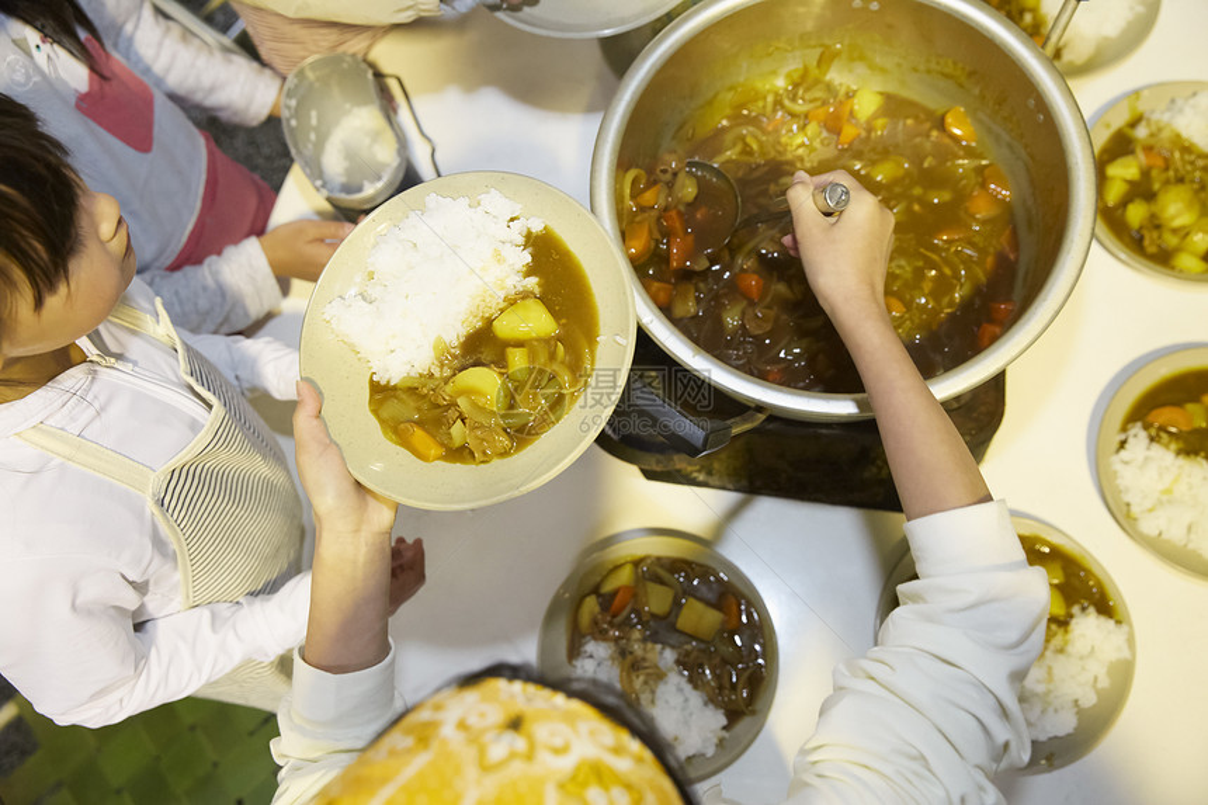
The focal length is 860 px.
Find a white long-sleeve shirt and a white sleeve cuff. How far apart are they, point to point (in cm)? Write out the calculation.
White long-sleeve shirt: at (868, 715), depth ≈ 56.1 cm
White sleeve cuff: at (964, 540), depth ≈ 58.0 cm
Offset in the image plane ≈ 13.2 cm
Depth offset = 58.0 - 56.1 = 1.9 cm
Straight-line distance = √(offset in the image plane² + depth offset²) = √(13.2² + 1.9²) = 13.3 cm
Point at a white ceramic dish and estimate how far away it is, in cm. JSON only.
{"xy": [354, 368], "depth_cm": 60.4}
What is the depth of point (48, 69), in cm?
80.7
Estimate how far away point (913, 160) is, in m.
0.744
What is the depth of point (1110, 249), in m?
0.818
